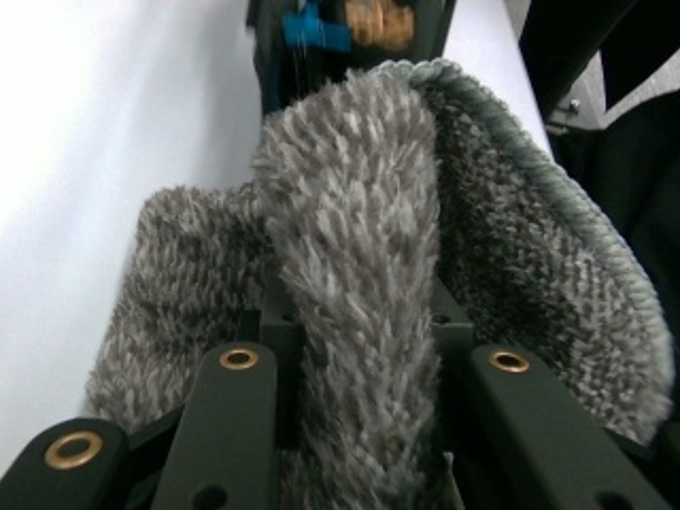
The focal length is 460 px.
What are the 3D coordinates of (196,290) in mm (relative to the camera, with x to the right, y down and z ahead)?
(-38, 9, 120)

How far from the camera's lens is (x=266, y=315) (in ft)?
0.267

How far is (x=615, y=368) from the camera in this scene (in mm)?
92

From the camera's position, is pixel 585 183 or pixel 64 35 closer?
pixel 64 35

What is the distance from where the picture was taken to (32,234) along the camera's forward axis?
0.135 meters

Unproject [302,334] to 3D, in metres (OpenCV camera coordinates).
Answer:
(-0.007, 0.014, 0.079)

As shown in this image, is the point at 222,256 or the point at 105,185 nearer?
the point at 222,256

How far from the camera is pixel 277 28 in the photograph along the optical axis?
0.131 meters

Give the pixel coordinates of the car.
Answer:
[315,28]

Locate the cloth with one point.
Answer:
(353,245)

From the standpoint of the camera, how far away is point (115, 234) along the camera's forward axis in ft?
0.466

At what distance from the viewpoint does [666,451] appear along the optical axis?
60 millimetres

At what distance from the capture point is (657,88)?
4.743 feet

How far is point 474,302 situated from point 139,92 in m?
0.146

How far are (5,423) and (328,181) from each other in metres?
0.103

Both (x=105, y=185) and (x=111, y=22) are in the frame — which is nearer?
(x=105, y=185)

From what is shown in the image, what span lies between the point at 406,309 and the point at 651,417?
0.167ft

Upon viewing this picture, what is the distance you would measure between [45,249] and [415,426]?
0.122 meters

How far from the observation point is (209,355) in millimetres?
71
